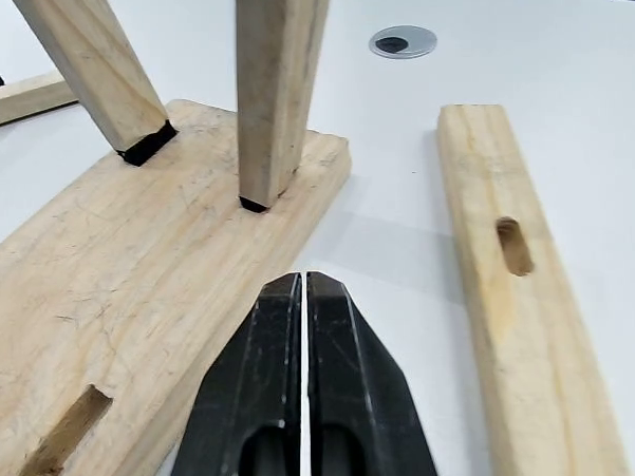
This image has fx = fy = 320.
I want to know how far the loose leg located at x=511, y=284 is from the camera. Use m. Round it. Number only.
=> 0.14
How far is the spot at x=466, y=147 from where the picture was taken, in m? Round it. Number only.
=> 0.19
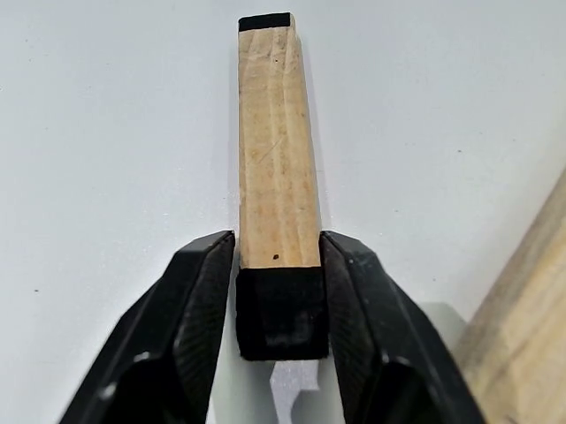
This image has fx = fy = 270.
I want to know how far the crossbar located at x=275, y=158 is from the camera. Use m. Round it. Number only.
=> 0.10
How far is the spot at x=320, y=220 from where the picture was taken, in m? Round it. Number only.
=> 0.11
